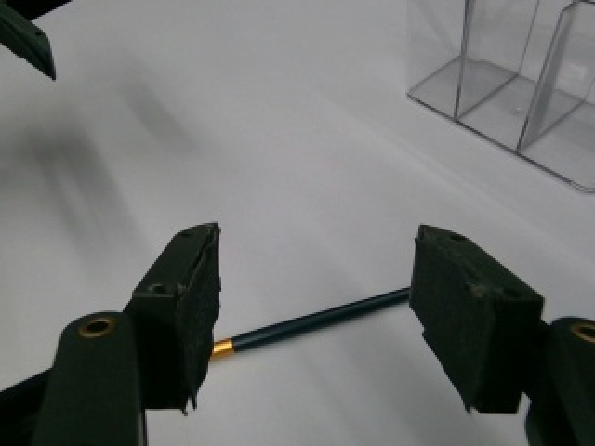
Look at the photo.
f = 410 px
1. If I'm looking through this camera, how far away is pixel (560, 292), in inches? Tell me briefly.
Looking through the camera, pixel (560, 292) is about 7.0in away.
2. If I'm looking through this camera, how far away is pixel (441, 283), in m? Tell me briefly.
Measured from the camera, pixel (441, 283) is 0.085m away.
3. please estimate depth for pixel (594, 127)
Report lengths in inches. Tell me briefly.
Pixel (594, 127) lies at roughly 7.3in from the camera.
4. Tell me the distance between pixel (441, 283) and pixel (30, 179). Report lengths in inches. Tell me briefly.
A straight line from pixel (441, 283) to pixel (30, 179) would be 12.9in long.
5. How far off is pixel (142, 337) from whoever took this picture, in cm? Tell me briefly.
Pixel (142, 337) appears at a camera distance of 6.8cm.
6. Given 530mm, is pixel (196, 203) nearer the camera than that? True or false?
true
